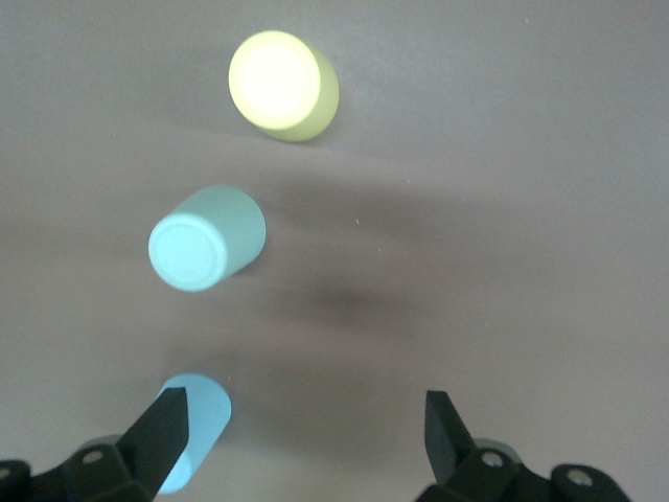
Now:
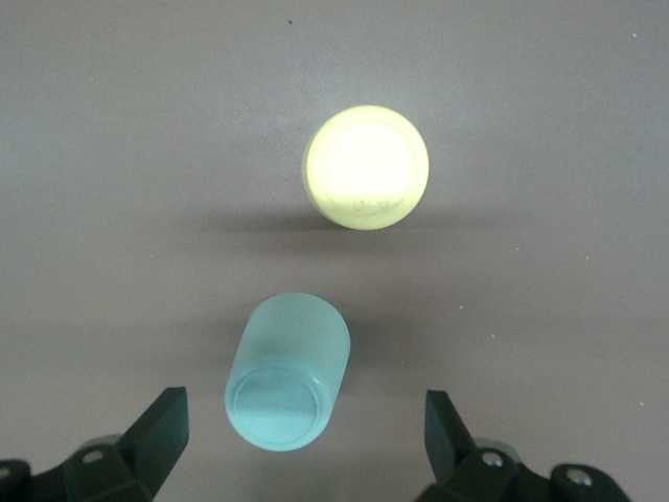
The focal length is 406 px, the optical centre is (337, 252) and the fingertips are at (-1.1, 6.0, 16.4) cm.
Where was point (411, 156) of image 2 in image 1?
[306, 75]
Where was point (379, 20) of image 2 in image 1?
out of view
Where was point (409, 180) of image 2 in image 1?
[303, 94]
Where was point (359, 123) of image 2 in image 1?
[267, 43]
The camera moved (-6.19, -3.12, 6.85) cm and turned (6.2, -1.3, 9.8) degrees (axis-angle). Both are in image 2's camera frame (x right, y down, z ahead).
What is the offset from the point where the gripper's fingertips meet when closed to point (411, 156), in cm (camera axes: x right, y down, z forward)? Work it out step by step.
In image 1: (306, 75)
Lens distortion: small
Without the rotation = (306, 75) rotated by (-6.2, 1.3, -9.8) degrees = (291, 132)
Shift in x = 291 − 411 = -120 px
Pixels from centre = 291 − 337 = -46 px
Depth = (focal length × move right − pixels from centre × move ahead) / shift = (406 × (-6.19) − (-46) × 6.85) / (-120) = (-2513.14 − (-315.1)) / (-120) = -2198.04 / (-120) = 18.3 cm
Right of the camera = (x − centre x) × depth / focal length = (411 − 337) × 18.3 / 406 = 3.3 cm
Down from the camera = (y − centre y) × depth / focal length = (156 − 252) × 18.3 / 406 = -4.3 cm
From the fingertips = (right, down, depth) − fingertips = (3.3, -4.3, 18.3) − (-1.1, 6.0, 16.4) = (4.4, -10.3, 1.9) cm
Would closing now pinch that exact spot? no
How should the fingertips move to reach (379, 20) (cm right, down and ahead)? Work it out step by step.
In image 1: out of view, so can't triangulate
Depth by eye ≈ 24.7 cm
Right of the camera ≈ 2.6 cm
Down from the camera ≈ -14.3 cm
From the fingertips = (right, down, depth) − fingertips = (2.6, -14.3, 24.7) − (-1.1, 6.0, 16.4) = (3.7, -20.3, 8.3) cm
Would closing now pinch that exact spot? no
